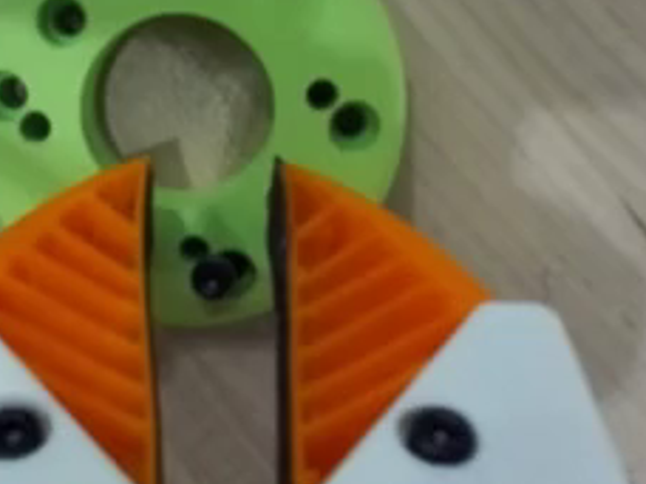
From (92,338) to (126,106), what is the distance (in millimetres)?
94

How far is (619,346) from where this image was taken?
0.774 ft

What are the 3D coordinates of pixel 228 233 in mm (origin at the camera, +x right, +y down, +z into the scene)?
(-20, -2, 216)

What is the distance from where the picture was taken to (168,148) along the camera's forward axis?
217 mm

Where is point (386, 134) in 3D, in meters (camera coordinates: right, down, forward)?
(0.013, -0.023, 0.217)

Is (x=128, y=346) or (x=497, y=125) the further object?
(x=497, y=125)

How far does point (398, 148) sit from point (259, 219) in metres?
0.032

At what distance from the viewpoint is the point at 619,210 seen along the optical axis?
229 mm

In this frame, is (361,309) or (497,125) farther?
(497,125)

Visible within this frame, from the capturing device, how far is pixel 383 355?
130mm

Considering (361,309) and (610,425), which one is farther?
(610,425)

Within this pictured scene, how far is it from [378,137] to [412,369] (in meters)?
0.096

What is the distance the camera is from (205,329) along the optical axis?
0.229 m

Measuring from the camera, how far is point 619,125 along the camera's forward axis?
225 mm

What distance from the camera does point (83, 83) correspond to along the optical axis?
20.9 centimetres

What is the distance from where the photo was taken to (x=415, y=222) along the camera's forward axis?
0.743 ft

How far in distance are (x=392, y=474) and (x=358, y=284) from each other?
3.7cm

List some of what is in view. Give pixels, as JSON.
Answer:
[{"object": "bright green ring", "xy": [182, 83]}]
